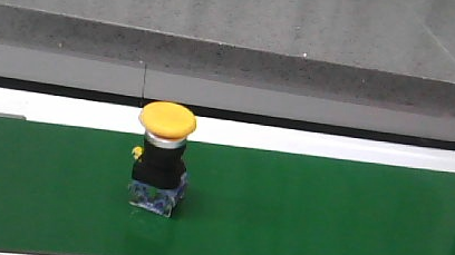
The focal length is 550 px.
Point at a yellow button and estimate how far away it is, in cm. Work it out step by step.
Position in the image: (170, 120)
Edge pixels: (142, 111), (194, 129)
Size in pixels = sqrt((194 - 142)^2 + (129 - 111)^2) = 55 px
Actual size ≈ 3.5 cm
Distance = focal length * actual size / size in pixels = 550 * 3.5 / 55 = 35.0 cm
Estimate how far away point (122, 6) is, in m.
0.605
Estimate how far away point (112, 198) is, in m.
0.395
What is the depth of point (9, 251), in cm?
33.8
